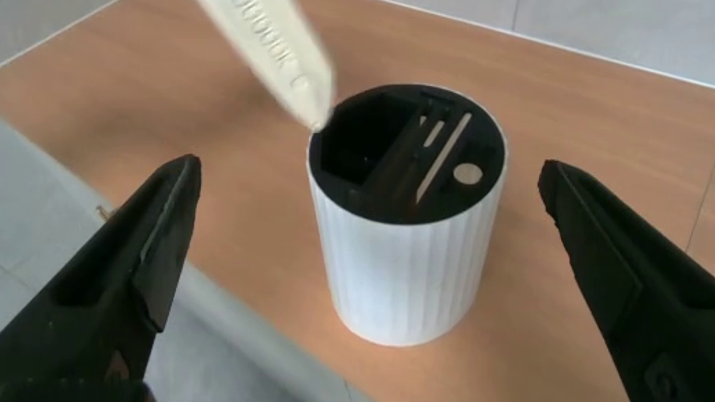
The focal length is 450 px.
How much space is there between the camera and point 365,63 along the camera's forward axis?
755 millimetres

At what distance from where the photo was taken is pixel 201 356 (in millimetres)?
1343

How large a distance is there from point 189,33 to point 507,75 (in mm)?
629

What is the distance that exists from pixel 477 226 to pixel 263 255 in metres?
0.296

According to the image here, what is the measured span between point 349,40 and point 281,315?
1.696 feet

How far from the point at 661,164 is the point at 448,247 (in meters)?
0.419

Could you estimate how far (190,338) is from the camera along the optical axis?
1384mm

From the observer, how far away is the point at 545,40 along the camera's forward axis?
0.732 m

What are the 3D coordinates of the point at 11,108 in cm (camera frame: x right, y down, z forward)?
(-63.7, -17.0, 80.3)

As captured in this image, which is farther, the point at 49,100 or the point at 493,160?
the point at 49,100

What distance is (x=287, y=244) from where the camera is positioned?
21.48 inches

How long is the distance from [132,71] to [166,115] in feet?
0.596

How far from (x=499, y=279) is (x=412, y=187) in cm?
22.9

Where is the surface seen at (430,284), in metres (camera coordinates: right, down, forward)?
(0.054, 0.063, 0.349)

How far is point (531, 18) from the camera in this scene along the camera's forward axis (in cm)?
72.2

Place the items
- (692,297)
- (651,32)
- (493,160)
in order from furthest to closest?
(651,32), (493,160), (692,297)

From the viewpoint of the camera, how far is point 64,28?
0.897 metres

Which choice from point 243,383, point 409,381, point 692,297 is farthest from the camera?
point 243,383

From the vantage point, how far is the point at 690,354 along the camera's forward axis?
8.3 centimetres

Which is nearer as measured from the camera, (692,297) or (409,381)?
(692,297)

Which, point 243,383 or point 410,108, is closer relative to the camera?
point 410,108

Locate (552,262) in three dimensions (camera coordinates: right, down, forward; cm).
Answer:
(20.9, 6.6, 50.2)

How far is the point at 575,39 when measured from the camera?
702 mm
